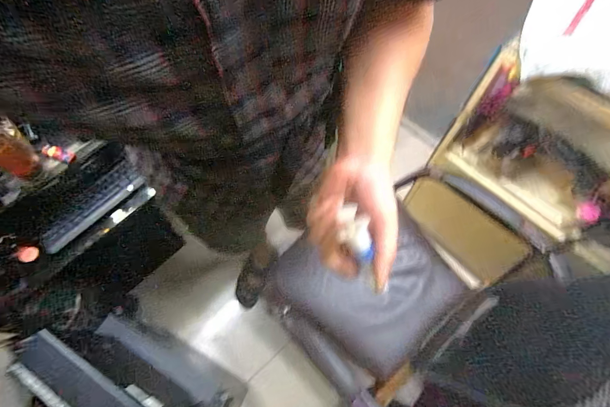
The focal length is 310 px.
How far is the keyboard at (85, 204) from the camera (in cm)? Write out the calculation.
Edge pixels: (39, 240), (133, 166)
Real size: about 29.1 cm
Size in pixels = sqrt((133 - 39)^2 + (240 - 166)^2) = 120 px
Depth = focal length * real size / size in pixels = 310 * 29.1 / 120 = 75.2 cm
